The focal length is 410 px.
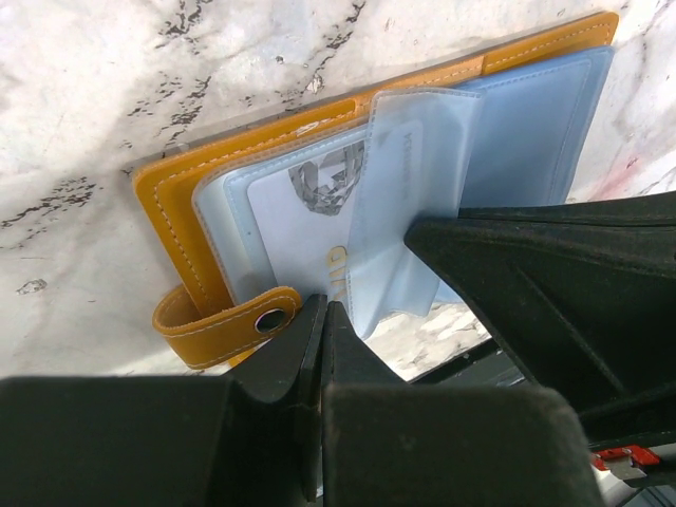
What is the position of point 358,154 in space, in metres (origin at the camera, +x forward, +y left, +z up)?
(0.117, -0.005, 0.029)

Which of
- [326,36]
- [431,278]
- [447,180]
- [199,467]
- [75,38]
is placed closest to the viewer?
[199,467]

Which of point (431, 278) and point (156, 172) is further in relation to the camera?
point (431, 278)

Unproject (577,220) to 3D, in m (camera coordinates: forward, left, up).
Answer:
(0.120, -0.069, 0.011)

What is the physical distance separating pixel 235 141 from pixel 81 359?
82 mm

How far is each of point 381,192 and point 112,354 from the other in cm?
9.8

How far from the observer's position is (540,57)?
131 millimetres

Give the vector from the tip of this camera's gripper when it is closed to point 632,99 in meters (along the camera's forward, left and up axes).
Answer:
(0.026, -0.131, 0.087)

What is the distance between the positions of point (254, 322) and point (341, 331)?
2.8 centimetres

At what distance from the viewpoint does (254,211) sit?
0.110 m

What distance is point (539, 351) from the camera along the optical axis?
0.134m

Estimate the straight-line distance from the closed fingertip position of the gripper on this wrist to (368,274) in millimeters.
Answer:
21

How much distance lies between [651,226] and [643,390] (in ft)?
0.148

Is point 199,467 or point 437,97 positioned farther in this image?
point 437,97

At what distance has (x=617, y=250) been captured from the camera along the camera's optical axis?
10.5 centimetres

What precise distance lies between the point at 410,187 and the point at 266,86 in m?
0.056

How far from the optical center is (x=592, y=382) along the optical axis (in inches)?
4.91

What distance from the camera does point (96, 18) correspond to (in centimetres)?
7.6

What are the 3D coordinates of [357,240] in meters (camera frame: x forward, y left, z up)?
(0.138, -0.006, 0.006)

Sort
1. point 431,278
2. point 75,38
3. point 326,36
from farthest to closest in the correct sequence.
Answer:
point 431,278 > point 326,36 > point 75,38

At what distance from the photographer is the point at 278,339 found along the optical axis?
102 mm

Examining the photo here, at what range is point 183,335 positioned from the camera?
11.1 cm

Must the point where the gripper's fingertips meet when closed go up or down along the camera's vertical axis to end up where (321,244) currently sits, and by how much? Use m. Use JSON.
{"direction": "up", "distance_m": 0.023}

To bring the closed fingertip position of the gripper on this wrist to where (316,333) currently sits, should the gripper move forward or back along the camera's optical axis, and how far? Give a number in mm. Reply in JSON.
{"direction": "back", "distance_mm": 42}

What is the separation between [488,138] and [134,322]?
126 mm

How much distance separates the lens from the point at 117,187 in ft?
0.318
